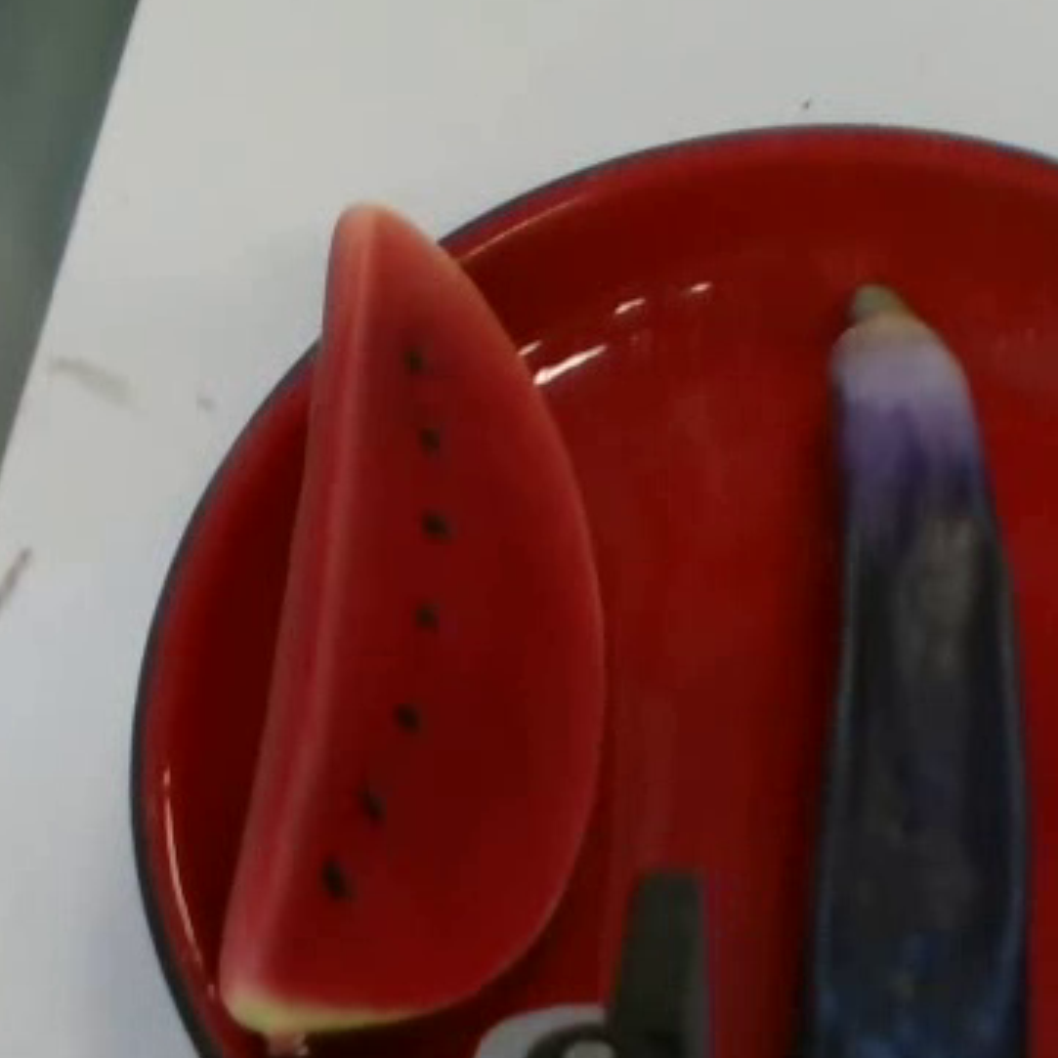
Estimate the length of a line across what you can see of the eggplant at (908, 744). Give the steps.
Real span ≈ 3.3 cm
Edges: (832, 741), (1022, 749)
Apparent span = √((1022 − 832)² + (749 − 741)²) = 190 px
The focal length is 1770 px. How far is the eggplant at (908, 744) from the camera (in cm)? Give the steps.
Distance from the camera = focal length × real span / apparent span = 1770 × 3.3 / 190 = 30.7 cm
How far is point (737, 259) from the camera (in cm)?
37.6
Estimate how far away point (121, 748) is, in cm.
37.0
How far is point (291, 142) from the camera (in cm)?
43.2
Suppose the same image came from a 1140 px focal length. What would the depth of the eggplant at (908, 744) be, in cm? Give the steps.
Distance from the camera = focal length × real span / apparent span = 1140 × 3.3 / 190 = 19.8 cm
